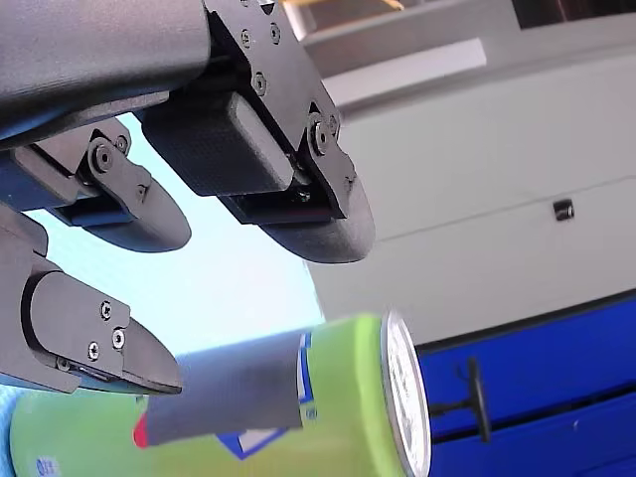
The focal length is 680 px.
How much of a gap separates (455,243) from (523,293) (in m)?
0.34

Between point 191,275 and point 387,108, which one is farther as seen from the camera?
point 387,108

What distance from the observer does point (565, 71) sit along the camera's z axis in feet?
6.96

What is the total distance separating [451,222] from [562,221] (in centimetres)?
44.4

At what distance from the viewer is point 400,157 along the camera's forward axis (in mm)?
2378

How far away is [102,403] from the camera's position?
0.21m

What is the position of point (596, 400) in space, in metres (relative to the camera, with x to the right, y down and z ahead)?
(1.389, 0.550, 2.495)

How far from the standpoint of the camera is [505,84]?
7.222ft

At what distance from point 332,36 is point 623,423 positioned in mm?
2060

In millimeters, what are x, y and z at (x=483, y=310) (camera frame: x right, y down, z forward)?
(815, 148, 2480)

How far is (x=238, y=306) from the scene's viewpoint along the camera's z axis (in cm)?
47.9

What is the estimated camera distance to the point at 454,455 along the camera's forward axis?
2723 millimetres

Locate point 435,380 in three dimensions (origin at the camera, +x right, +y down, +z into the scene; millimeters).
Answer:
(661, 434, 2619)

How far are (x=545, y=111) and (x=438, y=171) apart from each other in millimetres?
478

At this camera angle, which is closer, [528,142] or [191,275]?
[191,275]

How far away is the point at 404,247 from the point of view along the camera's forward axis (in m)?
2.47

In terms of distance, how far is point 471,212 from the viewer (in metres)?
2.37

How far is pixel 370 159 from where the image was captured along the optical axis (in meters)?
2.41

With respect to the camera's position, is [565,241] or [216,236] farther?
[565,241]

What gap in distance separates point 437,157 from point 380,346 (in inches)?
89.58

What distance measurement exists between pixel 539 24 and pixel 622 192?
714 millimetres
